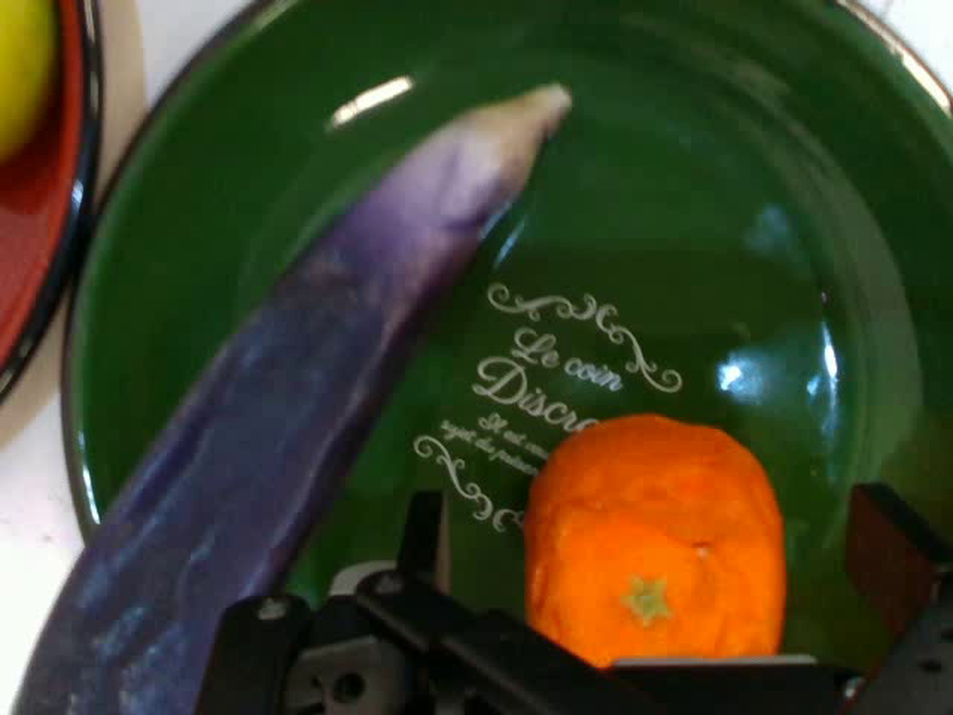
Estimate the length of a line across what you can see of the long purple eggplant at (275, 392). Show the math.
Actual span: about 3.6 cm
Opposite edges: (217, 354), (356, 446)
Span in the image = sqrt((356 - 217)^2 + (446 - 354)^2) = 167 px
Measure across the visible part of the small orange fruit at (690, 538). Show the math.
Actual span: about 5.5 cm
Opposite edges: (524, 543), (784, 536)
Span in the image = sqrt((784 - 524)^2 + (543 - 536)^2) = 260 px
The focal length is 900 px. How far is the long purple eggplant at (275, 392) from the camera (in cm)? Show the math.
Depth = focal length * actual span / span in the image = 900 * 3.6 / 167 = 19.4 cm
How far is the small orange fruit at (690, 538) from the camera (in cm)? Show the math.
Depth = focal length * actual span / span in the image = 900 * 5.5 / 260 = 19.0 cm
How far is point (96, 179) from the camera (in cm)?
22.4
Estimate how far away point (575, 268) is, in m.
0.23
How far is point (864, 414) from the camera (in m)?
0.22
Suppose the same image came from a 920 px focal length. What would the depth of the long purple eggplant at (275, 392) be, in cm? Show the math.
Depth = focal length * actual span / span in the image = 920 * 3.6 / 167 = 19.8 cm
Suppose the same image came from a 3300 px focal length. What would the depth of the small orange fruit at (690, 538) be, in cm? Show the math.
Depth = focal length * actual span / span in the image = 3300 * 5.5 / 260 = 69.8 cm
